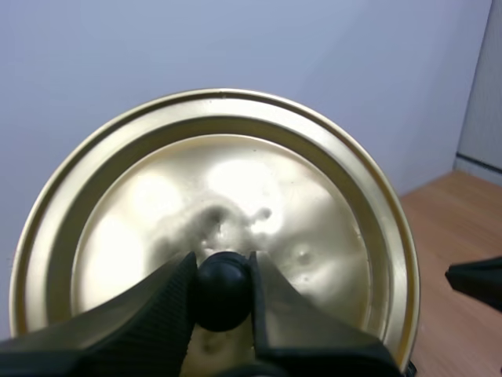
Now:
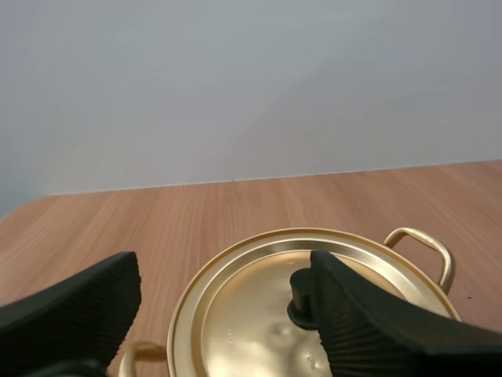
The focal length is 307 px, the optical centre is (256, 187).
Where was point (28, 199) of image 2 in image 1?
out of view
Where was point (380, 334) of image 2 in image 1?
on the gripper
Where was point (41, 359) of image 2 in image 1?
on the gripper
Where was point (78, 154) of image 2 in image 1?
out of view
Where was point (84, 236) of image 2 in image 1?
out of view
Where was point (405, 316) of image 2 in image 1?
on the gripper
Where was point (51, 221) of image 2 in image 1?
out of view
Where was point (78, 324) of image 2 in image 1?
on the gripper
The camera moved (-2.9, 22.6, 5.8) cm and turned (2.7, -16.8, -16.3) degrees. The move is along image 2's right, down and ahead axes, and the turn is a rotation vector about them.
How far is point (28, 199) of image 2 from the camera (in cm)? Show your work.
In image 1: out of view, so can't triangulate
Depth ≈ 49.2 cm
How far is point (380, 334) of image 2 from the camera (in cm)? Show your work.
In image 1: it moves with the camera, so can't triangulate
Depth ≈ 6.4 cm
